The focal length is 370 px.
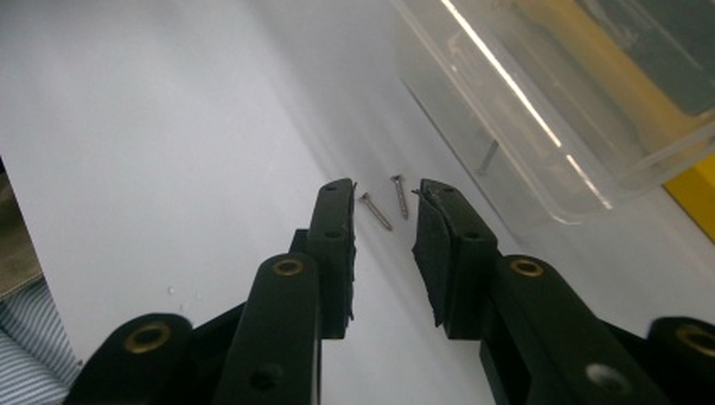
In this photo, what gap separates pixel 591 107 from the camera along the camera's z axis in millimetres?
212

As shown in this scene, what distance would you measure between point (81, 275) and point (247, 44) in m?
0.161

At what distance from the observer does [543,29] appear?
22.1 centimetres

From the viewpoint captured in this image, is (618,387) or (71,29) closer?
(618,387)

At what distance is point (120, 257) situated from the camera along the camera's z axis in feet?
0.634

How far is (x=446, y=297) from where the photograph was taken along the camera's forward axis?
0.080m

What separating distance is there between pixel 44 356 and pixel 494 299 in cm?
31.1

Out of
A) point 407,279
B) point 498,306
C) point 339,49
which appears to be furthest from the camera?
point 339,49

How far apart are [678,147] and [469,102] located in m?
0.106

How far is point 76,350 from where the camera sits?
181 millimetres

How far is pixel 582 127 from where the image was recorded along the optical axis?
20.9 cm

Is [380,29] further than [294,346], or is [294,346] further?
[380,29]

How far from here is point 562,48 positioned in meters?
0.217

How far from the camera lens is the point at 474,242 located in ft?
0.243

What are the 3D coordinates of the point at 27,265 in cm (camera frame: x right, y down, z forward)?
(-20.7, 4.0, 22.9)

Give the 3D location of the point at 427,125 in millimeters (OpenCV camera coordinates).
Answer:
(41, -44, 212)

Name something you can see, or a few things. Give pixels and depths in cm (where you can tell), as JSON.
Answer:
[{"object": "clear drawer", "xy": [542, 110]}, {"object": "table", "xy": [171, 127], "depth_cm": 21.4}]

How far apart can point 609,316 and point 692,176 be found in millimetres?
80
